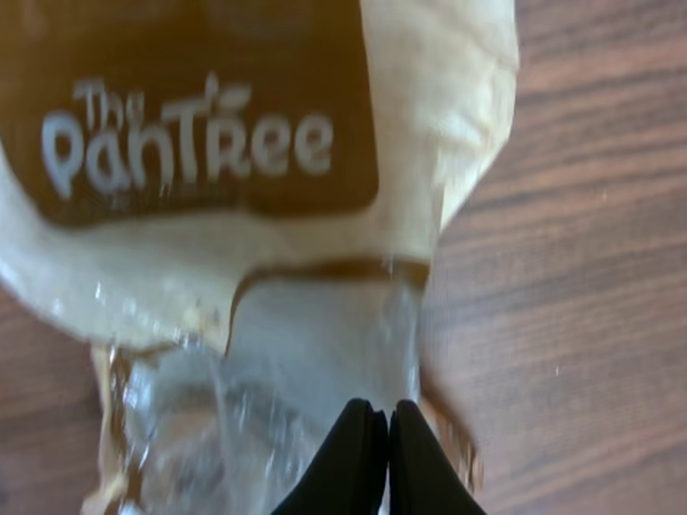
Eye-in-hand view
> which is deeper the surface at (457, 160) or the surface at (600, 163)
The surface at (600, 163).
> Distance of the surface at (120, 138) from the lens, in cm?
8.8 cm.
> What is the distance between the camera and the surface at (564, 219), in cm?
15.2 cm.
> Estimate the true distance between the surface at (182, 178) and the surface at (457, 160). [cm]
5.8 cm.
